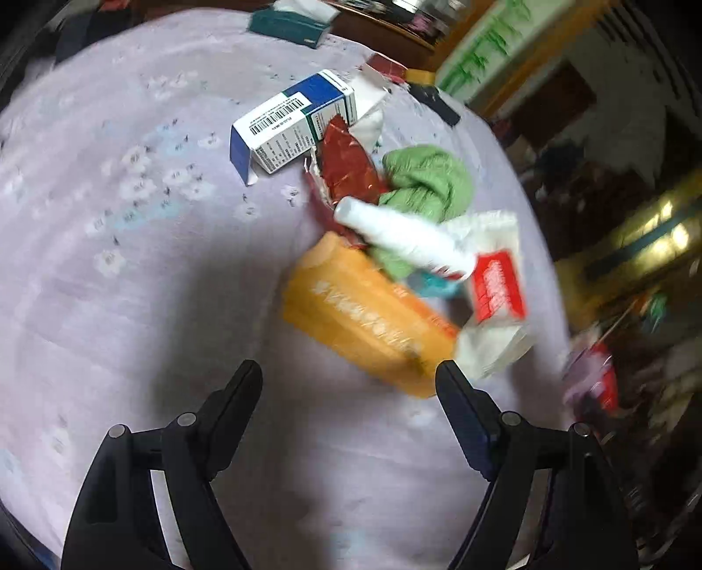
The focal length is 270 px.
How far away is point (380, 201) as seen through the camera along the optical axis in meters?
0.176

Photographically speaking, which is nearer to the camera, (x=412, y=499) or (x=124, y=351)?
(x=124, y=351)

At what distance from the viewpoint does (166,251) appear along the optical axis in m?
0.130

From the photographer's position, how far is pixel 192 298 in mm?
128

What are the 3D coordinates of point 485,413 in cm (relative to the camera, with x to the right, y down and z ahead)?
(4.2, 3.8, 7.0)

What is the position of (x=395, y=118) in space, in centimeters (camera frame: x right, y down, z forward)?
(6.3, -23.9, 31.4)

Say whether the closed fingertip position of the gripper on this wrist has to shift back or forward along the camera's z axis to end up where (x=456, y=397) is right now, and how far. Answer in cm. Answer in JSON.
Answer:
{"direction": "back", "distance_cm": 4.8}

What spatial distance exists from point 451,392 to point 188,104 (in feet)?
0.992

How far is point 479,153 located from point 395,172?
354 millimetres

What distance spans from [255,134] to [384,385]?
17.6 cm

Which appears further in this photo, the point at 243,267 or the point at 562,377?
the point at 562,377

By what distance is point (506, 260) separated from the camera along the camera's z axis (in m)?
0.182

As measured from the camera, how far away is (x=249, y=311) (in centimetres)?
13.9

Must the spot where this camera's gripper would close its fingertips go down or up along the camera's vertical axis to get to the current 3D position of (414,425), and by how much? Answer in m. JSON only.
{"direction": "down", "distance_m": 0.049}

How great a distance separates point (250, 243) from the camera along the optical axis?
0.155m

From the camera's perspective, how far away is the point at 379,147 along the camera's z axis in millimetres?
259

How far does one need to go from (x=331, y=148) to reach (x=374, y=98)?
0.059m

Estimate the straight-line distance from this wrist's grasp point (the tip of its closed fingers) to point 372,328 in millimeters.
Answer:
22

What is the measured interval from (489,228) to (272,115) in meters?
0.178

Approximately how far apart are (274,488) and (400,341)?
0.103 meters

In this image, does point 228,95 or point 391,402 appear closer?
point 391,402

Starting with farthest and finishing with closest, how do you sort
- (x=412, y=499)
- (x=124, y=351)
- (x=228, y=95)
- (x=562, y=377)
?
(x=562, y=377)
(x=228, y=95)
(x=412, y=499)
(x=124, y=351)

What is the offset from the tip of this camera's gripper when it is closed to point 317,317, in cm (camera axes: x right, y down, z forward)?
(-1.7, -2.1, 1.3)

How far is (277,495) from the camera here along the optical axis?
0.339ft

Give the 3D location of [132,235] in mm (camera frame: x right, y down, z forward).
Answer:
(-132, -34, 122)

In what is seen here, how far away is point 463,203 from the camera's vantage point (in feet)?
0.584

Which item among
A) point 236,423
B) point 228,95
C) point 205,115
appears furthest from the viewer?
point 228,95
